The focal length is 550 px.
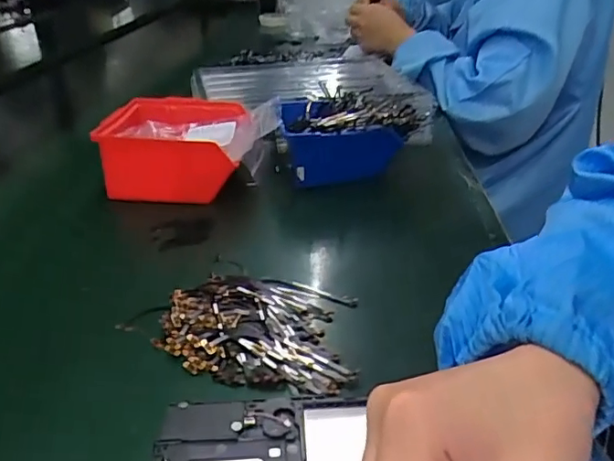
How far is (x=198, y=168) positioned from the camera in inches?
19.30

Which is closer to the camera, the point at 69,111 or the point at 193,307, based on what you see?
the point at 193,307

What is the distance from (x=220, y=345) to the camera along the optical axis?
337 millimetres

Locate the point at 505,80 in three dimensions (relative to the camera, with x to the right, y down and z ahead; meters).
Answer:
(0.250, -0.188, 0.697)

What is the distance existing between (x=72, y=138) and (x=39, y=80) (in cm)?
19.8

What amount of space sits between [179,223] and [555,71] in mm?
514

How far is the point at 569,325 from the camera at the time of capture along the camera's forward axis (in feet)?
0.709

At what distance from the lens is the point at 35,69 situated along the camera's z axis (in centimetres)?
120.8

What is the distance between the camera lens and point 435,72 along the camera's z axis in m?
0.736

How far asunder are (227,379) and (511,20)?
0.580 meters

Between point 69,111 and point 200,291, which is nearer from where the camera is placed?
point 200,291

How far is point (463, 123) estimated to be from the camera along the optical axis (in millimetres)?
732

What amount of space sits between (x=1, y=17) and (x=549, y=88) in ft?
4.055

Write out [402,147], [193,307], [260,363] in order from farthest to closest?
[402,147], [193,307], [260,363]

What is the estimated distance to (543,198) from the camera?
33.20 inches

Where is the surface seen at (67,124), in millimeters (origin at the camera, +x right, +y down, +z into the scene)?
(-591, -260, 1365)

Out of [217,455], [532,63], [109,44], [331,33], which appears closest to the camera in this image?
[217,455]

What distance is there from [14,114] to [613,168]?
1.285 m

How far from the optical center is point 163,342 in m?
0.343

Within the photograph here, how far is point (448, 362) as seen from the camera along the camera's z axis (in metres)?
0.261

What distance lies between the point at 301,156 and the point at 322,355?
23.5cm

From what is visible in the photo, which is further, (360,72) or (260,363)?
(360,72)

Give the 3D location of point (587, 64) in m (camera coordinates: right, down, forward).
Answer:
(0.370, -0.219, 0.730)
